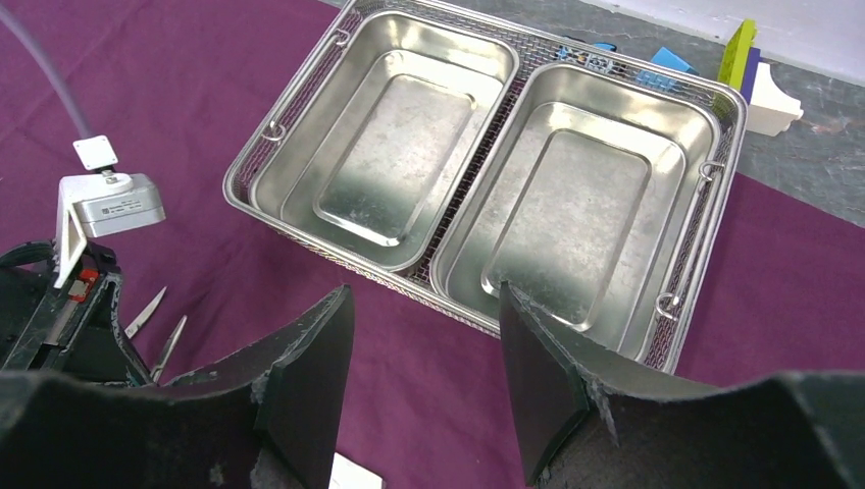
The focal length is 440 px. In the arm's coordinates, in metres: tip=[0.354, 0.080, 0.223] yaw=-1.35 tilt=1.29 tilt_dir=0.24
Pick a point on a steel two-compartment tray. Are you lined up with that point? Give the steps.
Steel two-compartment tray: at (355, 182)
Spot straight below the gripper: (447, 372)
Error right in the image ≈ -0.082 m
Error up in the image ≈ 0.169 m
Image right, in the arm's axes = (cos(yaw), sin(yaw)) = (cos(-1.35), sin(-1.35)) = (0.219, -0.976)
Image up, in the arm's axes = (-sin(yaw), cos(yaw)) = (0.976, 0.219)
Move = error right * image right + error up * image up = -0.082 * (0.219, -0.976) + 0.169 * (0.976, 0.219) = (0.147, 0.117) m
Goal = tip + move = (0.354, 0.080) + (0.147, 0.117) = (0.501, 0.197) m
Length of the move = sqrt(0.147^2 + 0.117^2) = 0.188 m
Lined up (within 0.02 m)? 0.188 >= 0.02, so no
